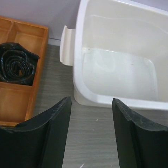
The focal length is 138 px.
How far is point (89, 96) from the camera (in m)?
0.213
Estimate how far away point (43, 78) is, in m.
0.378
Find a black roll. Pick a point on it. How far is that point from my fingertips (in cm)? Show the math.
Where the fingertips would meet: at (91, 100), depth: about 14.9 cm
Black roll: at (14, 63), depth: about 33.2 cm
Ahead = object depth - fingertip depth = 33.2 - 14.9 = 18.3 cm
Right of the fingertips: about -19.0 cm
Down from the fingertips: about -6.9 cm
Total distance = sqrt(ahead^2 + right^2 + down^2) = sqrt(18.3^2 + (-19.0)^2 + (-6.9)^2) = 27.3 cm
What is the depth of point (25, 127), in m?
0.066
